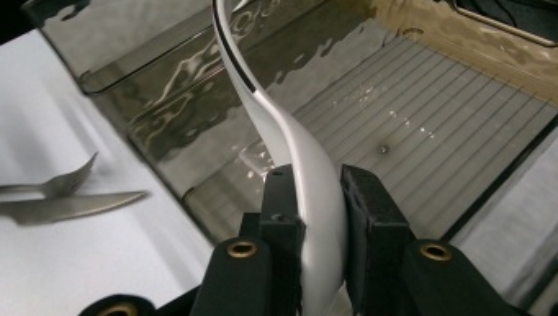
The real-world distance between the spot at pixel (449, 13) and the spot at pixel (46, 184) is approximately 35 cm.
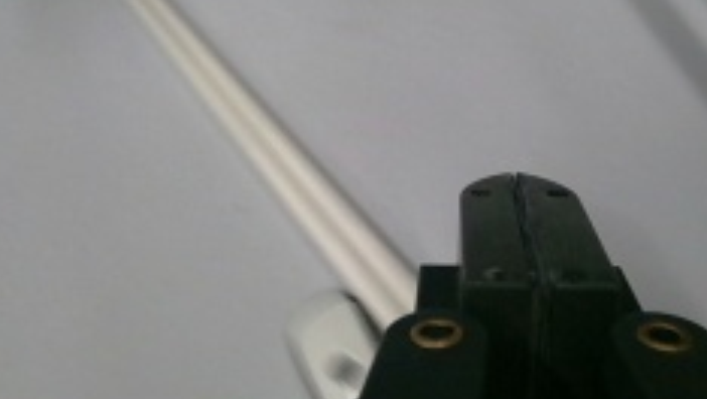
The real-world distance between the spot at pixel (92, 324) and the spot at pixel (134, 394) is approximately 2 cm.
